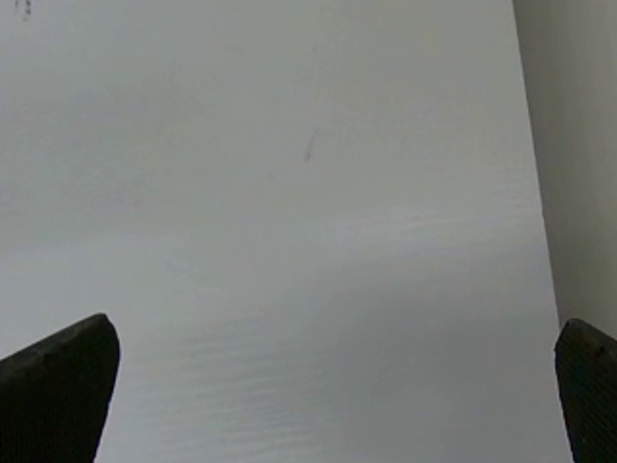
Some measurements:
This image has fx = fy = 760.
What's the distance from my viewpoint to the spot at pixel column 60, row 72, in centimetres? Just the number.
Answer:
31.3
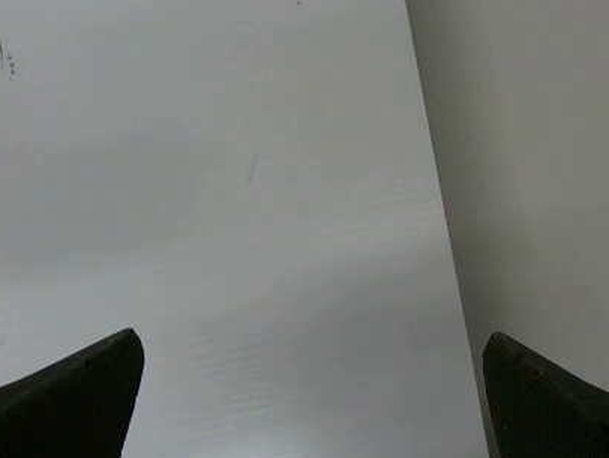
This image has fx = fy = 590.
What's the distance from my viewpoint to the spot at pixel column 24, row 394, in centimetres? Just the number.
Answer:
10.1
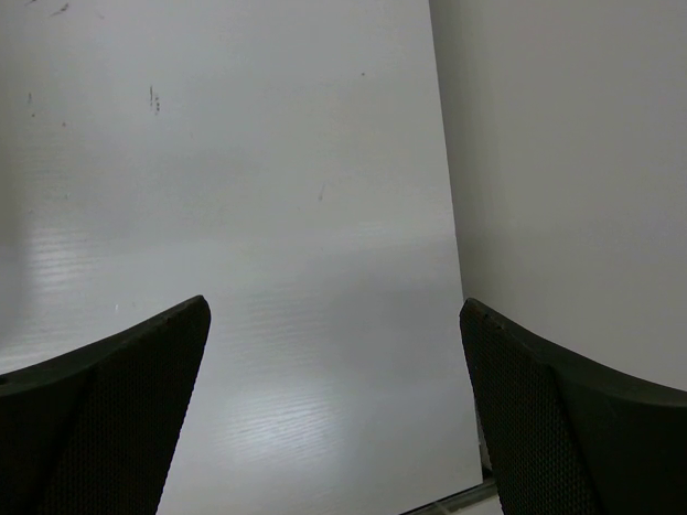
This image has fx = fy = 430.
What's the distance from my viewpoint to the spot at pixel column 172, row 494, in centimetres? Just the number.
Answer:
29.1
